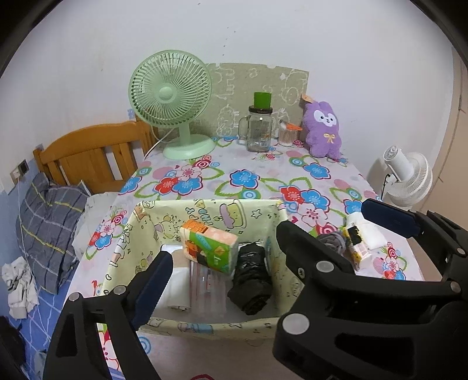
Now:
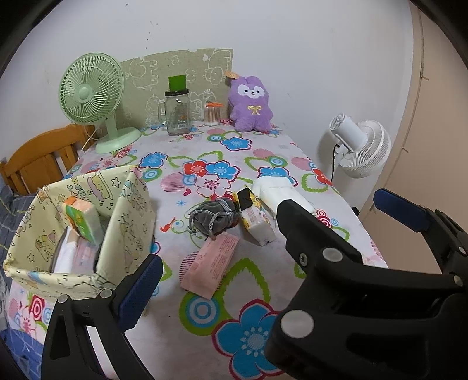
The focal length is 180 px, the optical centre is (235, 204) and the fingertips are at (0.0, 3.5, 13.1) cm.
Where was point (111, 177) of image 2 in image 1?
[252, 208]
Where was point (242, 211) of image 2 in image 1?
[354, 246]
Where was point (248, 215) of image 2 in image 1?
[359, 250]
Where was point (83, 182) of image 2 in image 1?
[213, 207]
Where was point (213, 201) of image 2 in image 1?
[329, 234]
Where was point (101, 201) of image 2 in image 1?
[229, 228]
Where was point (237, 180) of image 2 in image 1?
[331, 211]
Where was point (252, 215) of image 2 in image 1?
[363, 250]
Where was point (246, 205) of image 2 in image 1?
[356, 241]
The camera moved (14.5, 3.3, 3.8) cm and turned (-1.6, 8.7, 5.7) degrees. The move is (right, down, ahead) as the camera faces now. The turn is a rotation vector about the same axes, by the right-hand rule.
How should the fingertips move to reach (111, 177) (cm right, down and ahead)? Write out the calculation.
Same point in image 1: (252, 208)
Lens distortion: too large to triangulate
Depth by eye ≈ 18.6 cm
Right of the camera ≈ -15.8 cm
Down from the camera ≈ -3.4 cm
Offset = (right, down, depth) - fingertips = (-15.8, -3.4, 18.6) - (0.0, 3.5, 13.1) = (-15.8, -6.9, 5.5) cm
If I closed now, would that point be between the fingertips? no
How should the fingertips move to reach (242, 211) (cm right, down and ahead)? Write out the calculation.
Same point in image 1: (354, 246)
Lens distortion: too large to triangulate
Depth by eye ≈ 21.9 cm
Right of the camera = (x - centre x) · depth / focal length = (242 - 235) · 21.9 / 180 = 0.9 cm
Down from the camera = (y - centre y) · depth / focal length = (211 - 204) · 21.9 / 180 = 0.9 cm
Offset = (right, down, depth) - fingertips = (0.9, 0.9, 21.9) - (0.0, 3.5, 13.1) = (0.9, -2.6, 8.8) cm
If I closed now, would that point be between the fingertips? no
